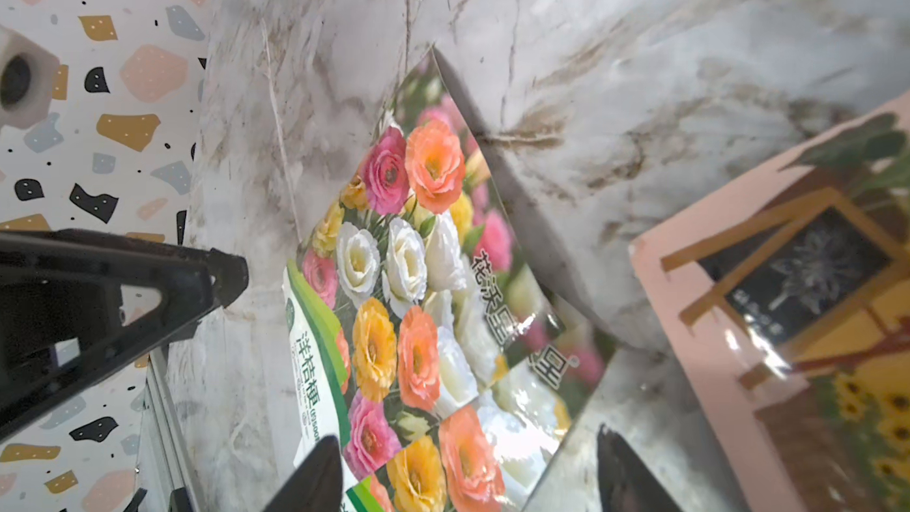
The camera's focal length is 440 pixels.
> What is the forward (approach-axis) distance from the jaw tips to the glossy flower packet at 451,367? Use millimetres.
About 47 mm.
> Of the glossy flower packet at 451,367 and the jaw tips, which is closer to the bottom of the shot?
The jaw tips.
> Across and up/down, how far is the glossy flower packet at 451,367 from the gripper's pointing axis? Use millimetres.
8 mm left, 22 mm down.
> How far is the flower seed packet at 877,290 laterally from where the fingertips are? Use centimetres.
7.0 cm right.
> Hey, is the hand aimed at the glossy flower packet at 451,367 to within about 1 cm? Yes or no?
No.
